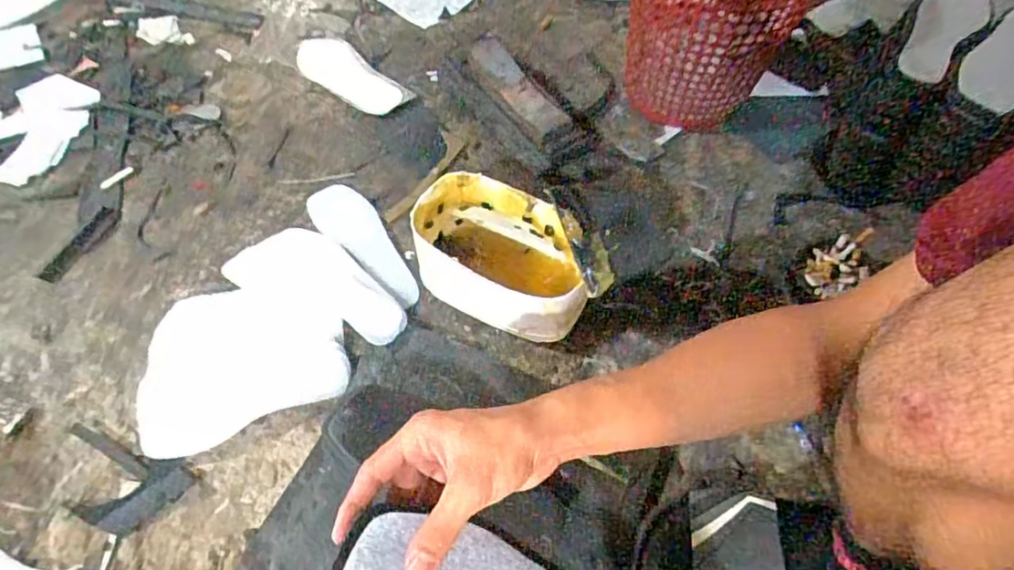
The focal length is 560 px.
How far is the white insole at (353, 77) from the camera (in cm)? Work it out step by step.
Endpoints: (299, 43), (401, 105)
Actual size ≈ 18.4 cm
Apparent size = √((401 - 299)² + (105 - 43)²) = 119 px
Distance from the camera = focal length × actual size / apparent size = 560 × 18.4 / 119 = 86.6 cm
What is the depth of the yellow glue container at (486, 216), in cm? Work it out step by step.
Endpoints: (410, 216), (589, 295)
Actual size ≈ 22.2 cm
Apparent size = √((589 - 410)² + (295 - 216)²) = 196 px
Distance from the camera = focal length × actual size / apparent size = 560 × 22.2 / 196 = 63.4 cm
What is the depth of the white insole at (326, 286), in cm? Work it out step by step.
Endpoints: (236, 255), (405, 326)
Actual size ≈ 22.1 cm
Apparent size = √((405 - 236)² + (326 - 255)²) = 183 px
Distance from the camera = focal length × actual size / apparent size = 560 × 22.1 / 183 = 67.6 cm
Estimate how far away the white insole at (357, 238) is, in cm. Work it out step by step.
Endpoints: (308, 197), (419, 297)
Actual size ≈ 19.0 cm
Apparent size = √((419 - 308)² + (297 - 197)²) = 149 px
Distance from the camera = focal length × actual size / apparent size = 560 × 19.0 / 149 = 71.4 cm
